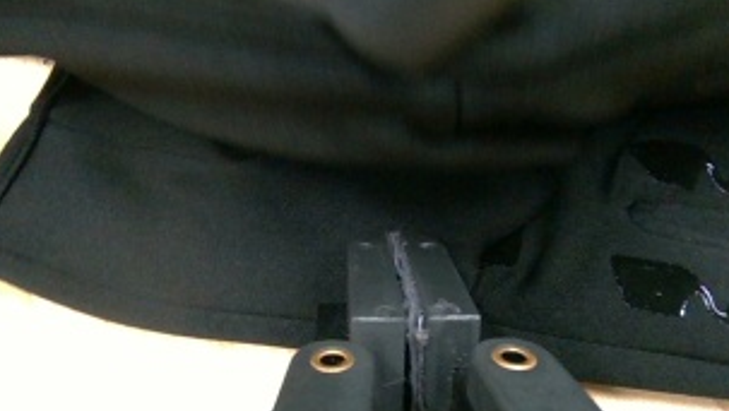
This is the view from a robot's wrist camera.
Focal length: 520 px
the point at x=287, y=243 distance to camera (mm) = 122
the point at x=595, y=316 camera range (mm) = 111
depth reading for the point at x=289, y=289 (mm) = 114
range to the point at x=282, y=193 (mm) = 130
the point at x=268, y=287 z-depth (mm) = 114
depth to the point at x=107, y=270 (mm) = 116
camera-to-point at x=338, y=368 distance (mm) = 66
